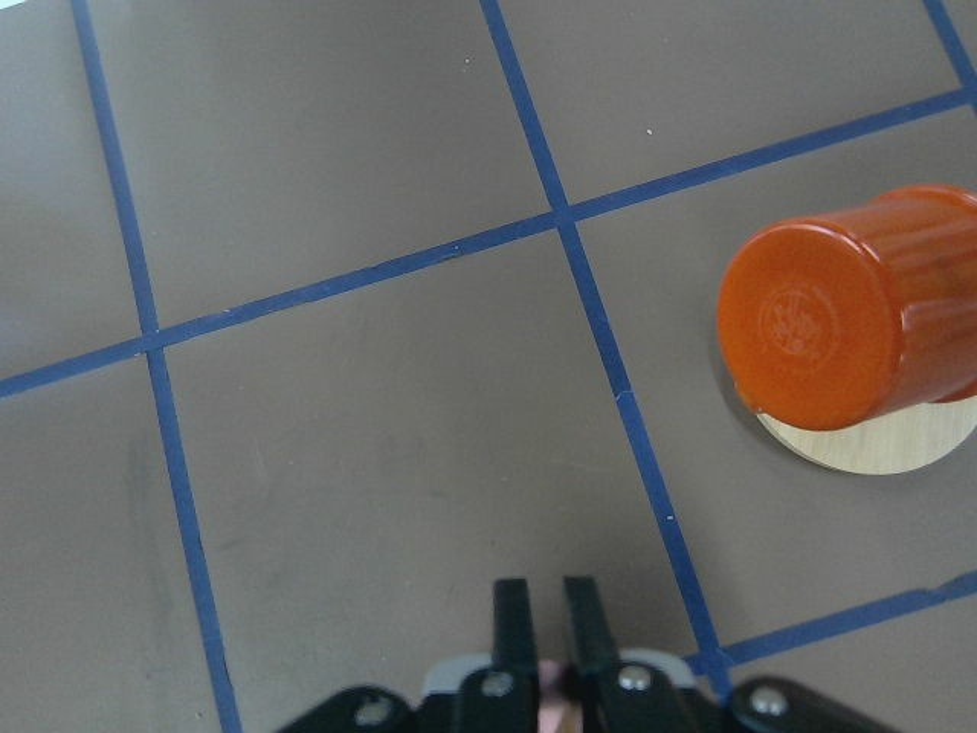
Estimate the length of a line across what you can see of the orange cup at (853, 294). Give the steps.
Real size ~ 6.0 cm
Edges: (832, 213), (884, 412)
Apparent size = sqrt((884 - 832)**2 + (412 - 213)**2) = 206 px
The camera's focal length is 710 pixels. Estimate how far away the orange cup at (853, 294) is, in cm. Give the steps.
Distance = focal length * real size / apparent size = 710 * 6.0 / 206 = 20.7 cm
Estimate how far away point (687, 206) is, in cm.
38.4
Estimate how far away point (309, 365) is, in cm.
38.3
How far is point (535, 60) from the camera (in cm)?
40.6
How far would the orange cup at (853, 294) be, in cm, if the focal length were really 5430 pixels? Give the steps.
Distance = focal length * real size / apparent size = 5430 * 6.0 / 206 = 158.2 cm
